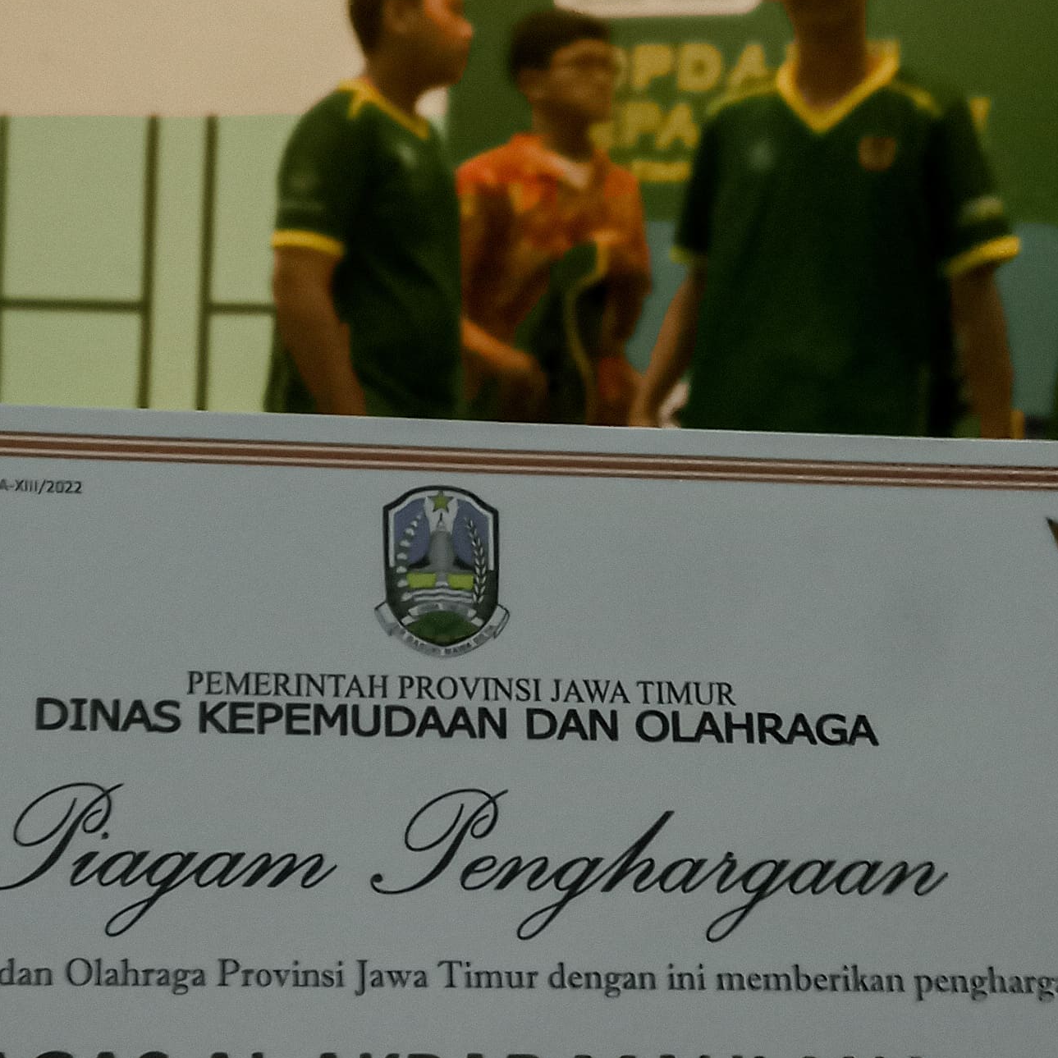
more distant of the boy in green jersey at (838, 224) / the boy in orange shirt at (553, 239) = boy in orange shirt
